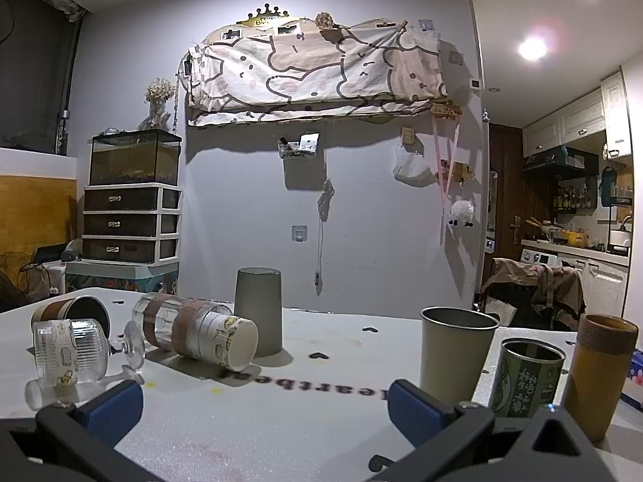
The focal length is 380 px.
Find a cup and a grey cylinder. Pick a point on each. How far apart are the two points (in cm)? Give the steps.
Cup: pixel (457, 338), depth ≈ 32.3 cm
Grey cylinder: pixel (258, 290), depth ≈ 52.1 cm
Offset across the image ≈ 19.5 cm
Depth offset = 52.1 − 32.3 = 19.8 cm
Distance = √(offset across the image² + depth offset²) = √(19.5² + 19.8²) = 27.8 cm
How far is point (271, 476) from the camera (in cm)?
26.7
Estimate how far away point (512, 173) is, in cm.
286.0
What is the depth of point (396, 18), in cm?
112.3
